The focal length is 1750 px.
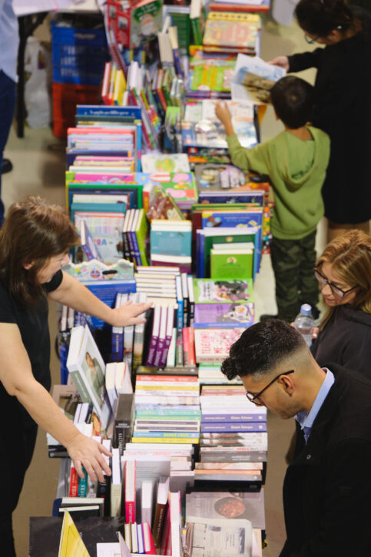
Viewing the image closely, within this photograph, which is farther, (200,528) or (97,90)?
(97,90)

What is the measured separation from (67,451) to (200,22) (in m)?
5.64

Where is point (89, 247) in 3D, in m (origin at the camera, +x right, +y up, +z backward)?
(-0.42, 0.13, -7.58)

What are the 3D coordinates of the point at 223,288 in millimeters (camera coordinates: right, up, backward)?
(170, -44, -7745)

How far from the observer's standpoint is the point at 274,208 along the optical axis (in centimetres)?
874

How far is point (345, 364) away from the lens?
596cm

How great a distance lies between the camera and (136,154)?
336 inches

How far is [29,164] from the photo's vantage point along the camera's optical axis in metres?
12.4

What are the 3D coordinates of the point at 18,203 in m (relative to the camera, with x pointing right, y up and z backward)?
(-0.53, 0.24, -5.51)

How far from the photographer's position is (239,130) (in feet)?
31.0

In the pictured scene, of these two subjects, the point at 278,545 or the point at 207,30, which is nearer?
the point at 278,545

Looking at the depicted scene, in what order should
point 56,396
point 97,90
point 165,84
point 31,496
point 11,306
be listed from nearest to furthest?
point 11,306 → point 56,396 → point 31,496 → point 165,84 → point 97,90

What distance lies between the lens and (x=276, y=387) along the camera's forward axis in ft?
15.4

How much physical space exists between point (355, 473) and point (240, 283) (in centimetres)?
334

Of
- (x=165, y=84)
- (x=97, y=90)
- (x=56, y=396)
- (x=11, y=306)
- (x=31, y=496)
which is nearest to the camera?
(x=11, y=306)

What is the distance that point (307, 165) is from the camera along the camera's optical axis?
853cm

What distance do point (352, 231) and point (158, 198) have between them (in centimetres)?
202

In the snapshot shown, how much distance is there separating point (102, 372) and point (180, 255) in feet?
4.71

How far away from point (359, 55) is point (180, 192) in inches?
44.7

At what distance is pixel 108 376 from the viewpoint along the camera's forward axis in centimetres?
645

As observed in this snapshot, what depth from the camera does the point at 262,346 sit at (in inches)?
185

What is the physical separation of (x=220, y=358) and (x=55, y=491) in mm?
1548

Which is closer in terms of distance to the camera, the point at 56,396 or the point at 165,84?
the point at 56,396
